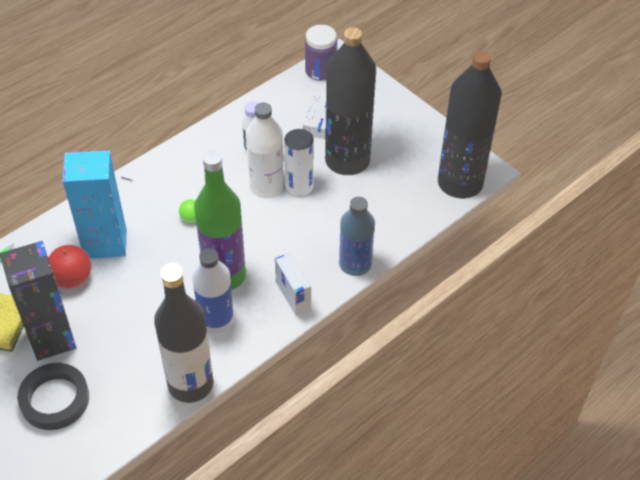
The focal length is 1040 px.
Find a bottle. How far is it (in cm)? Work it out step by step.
Location: (213, 291)
Edges: (194, 292), (230, 288)
Apparent size = √((230 − 194)² + (292 − 288)²) = 36 px
True size ≈ 5.9 cm
Depth = focal length × true size / apparent size = 1040 × 5.9 / 36 = 170.4 cm
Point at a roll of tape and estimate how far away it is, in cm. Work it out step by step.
Location: (62, 415)
Edges: (19, 407), (87, 385)
Apparent size = √((87 − 19)² + (407 − 385)²) = 71 px
True size ≈ 11.0 cm
Depth = focal length × true size / apparent size = 1040 × 11.0 / 71 = 161.1 cm
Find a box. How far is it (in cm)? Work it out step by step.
Location: (38, 300)
Edges: (16, 307), (59, 294)
Apparent size = √((59 − 16)² + (307 − 294)²) = 45 px
True size ≈ 6.7 cm
Depth = focal length × true size / apparent size = 1040 × 6.7 / 45 = 154.8 cm
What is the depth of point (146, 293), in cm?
180.2
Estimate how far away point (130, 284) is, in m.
1.81
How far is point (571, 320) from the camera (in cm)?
176.6
